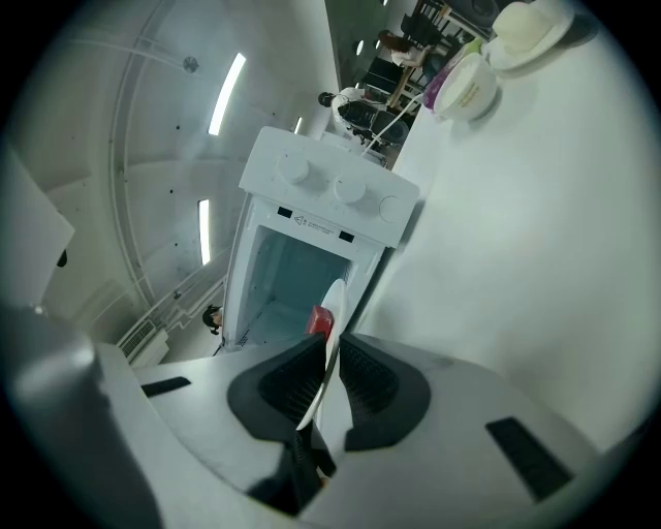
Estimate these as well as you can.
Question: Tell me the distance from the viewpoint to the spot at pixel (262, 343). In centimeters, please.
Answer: Roughly 34.1 cm.

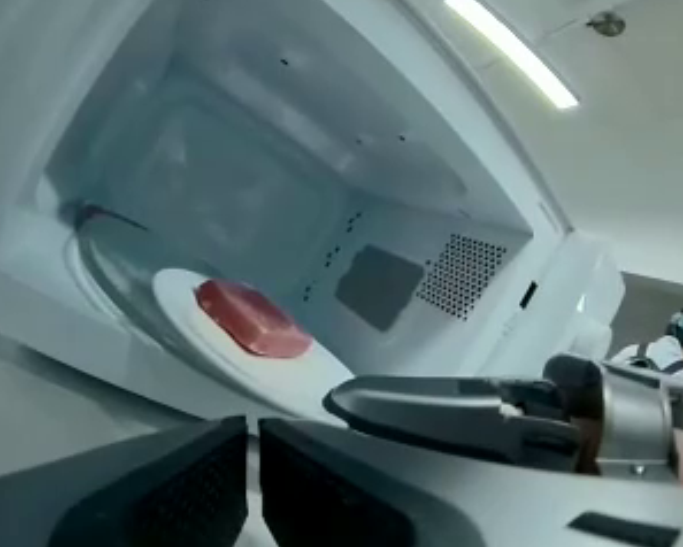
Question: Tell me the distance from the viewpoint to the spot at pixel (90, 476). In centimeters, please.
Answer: Roughly 5.7 cm.

